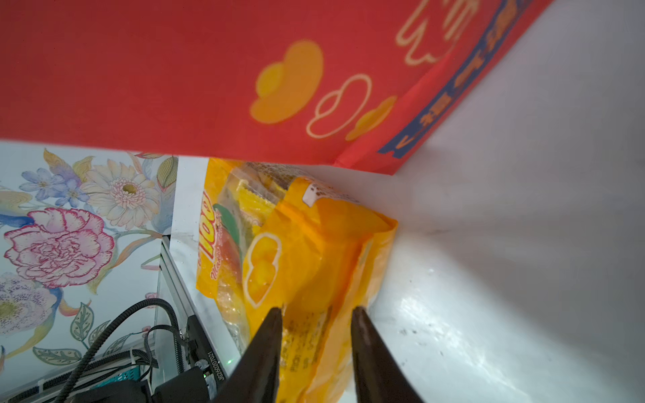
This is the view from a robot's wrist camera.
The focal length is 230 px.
- the yellow packet at column 296, row 261 left/right from fingers: 0.3 in left
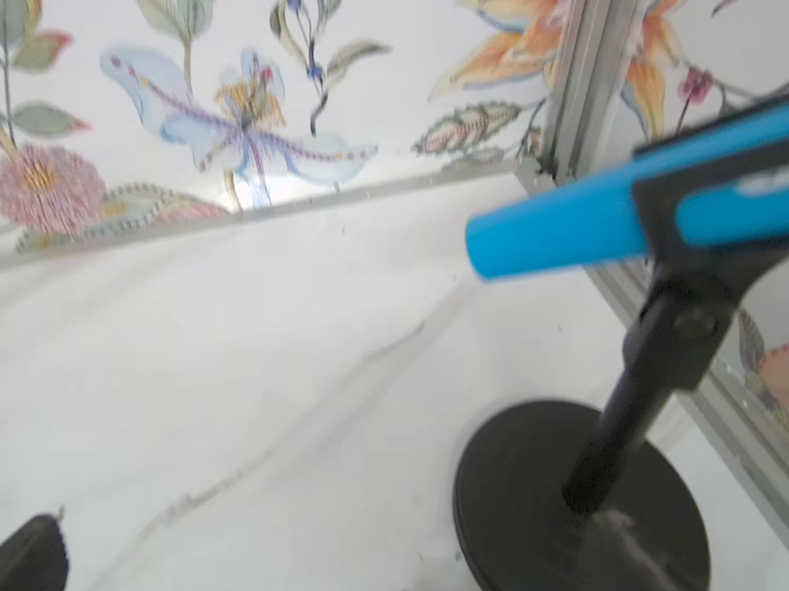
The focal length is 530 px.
- the black round-based stand at column 564, row 517 left/right from fingers: 4.7 in right
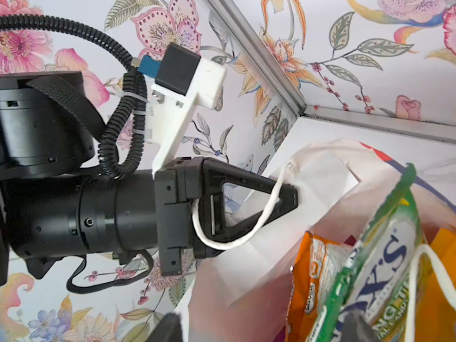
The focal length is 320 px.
- the green glossy plastic packet at column 380, row 233 left/right from fingers: 2.6 in right
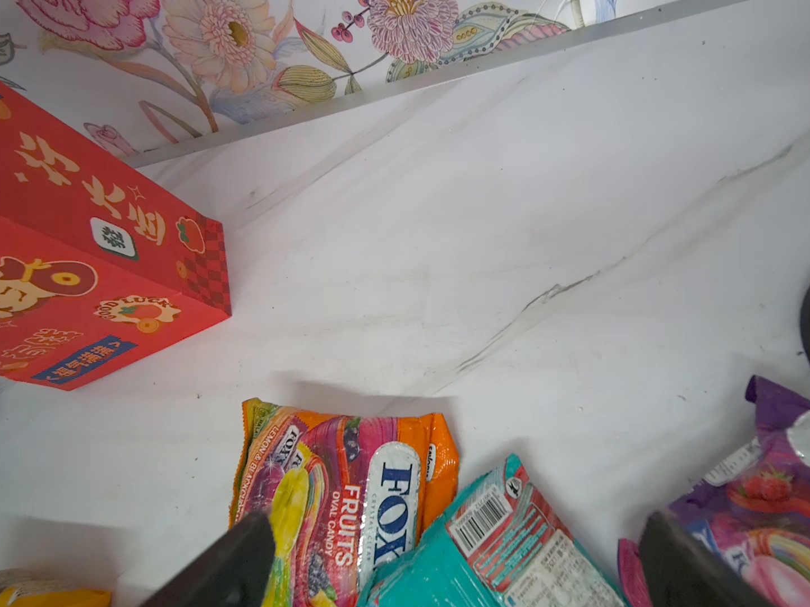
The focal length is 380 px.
- the teal packet at column 505, row 582 left/right from fingers: 1.2 in right
